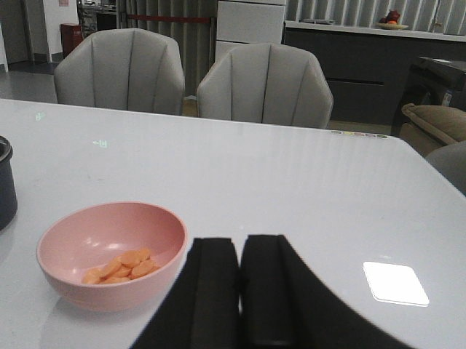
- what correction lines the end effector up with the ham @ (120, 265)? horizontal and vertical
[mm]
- Shift 117 millimeters left and 152 millimeters down.
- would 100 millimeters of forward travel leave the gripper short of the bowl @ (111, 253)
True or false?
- true
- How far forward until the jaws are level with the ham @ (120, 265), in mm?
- Something like 208 millimeters.
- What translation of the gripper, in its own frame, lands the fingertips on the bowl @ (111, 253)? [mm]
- Move the gripper 130 millimeters left, 148 millimeters down and 223 millimeters forward.
